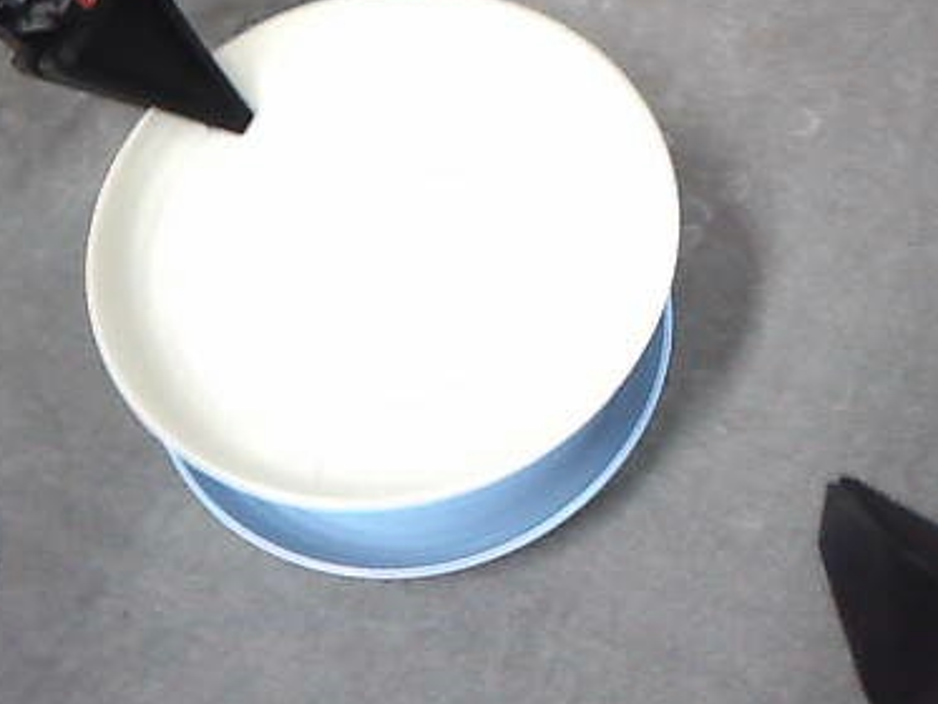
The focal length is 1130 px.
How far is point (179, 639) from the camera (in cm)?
40.0
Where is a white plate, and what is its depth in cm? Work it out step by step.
Location: (386, 250)
Edges: (89, 247), (675, 247)
Size in pixels = 675 - 89 = 586 px
True size: about 19.4 cm
Depth = focal length * true size / size in pixels = 1130 * 19.4 / 586 = 37.4 cm
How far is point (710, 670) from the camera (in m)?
0.367
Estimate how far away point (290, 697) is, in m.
0.384
